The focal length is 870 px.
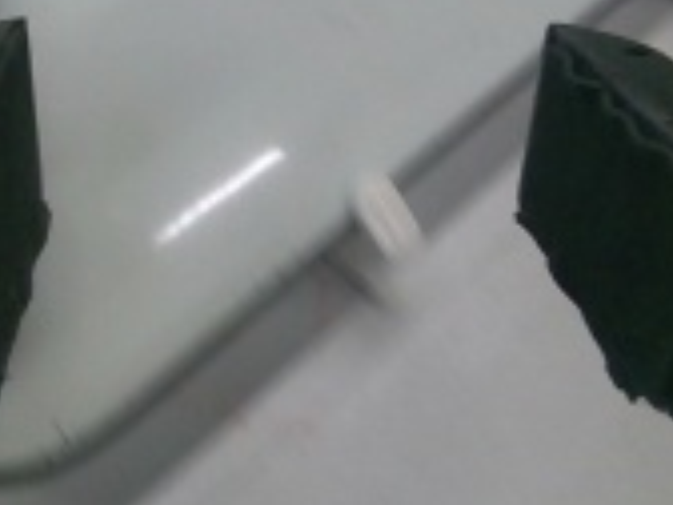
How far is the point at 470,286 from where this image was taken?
238 millimetres

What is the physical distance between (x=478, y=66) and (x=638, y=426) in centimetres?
9.7

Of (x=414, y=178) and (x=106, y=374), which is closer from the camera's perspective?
(x=106, y=374)

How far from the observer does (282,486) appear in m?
0.203

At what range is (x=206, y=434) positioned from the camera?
8.11 inches

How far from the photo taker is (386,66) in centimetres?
21.3

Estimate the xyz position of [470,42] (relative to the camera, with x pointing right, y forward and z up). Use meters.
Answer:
(0.034, 0.229, 0.055)

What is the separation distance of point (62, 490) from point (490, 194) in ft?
0.460

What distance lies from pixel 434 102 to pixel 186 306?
0.084 metres

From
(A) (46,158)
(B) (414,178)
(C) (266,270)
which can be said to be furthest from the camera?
(B) (414,178)

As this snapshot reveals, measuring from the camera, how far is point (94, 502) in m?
0.194

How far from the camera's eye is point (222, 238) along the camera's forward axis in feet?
0.612

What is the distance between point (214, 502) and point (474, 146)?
0.424ft

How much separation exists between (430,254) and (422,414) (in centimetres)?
4.6

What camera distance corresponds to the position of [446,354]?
0.743ft

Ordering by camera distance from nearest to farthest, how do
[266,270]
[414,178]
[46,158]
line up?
[46,158] → [266,270] → [414,178]

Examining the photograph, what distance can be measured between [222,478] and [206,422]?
0.54 inches

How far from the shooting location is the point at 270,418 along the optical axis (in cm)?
21.1

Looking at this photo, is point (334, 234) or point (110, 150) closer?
point (110, 150)

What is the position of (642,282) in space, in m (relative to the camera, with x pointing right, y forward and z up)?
(0.031, 0.094, -0.003)

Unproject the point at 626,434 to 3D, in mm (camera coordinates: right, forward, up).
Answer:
(68, 222, -43)

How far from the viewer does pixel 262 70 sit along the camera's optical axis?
192mm

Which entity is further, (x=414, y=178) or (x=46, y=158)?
(x=414, y=178)
